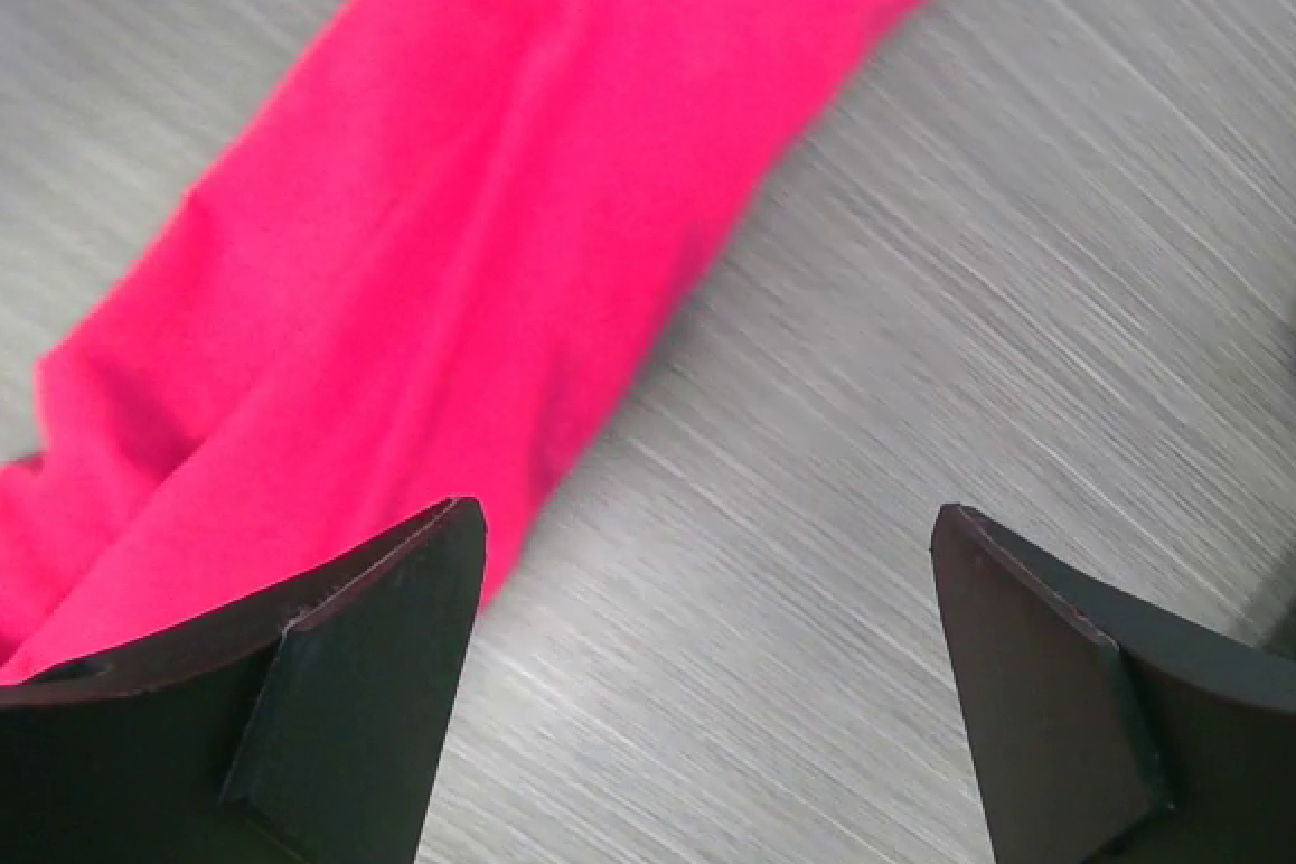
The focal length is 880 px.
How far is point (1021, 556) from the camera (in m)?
0.12
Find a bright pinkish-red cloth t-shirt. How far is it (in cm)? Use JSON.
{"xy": [406, 298], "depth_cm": 26.3}
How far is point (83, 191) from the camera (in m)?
0.26
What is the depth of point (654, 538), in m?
0.30
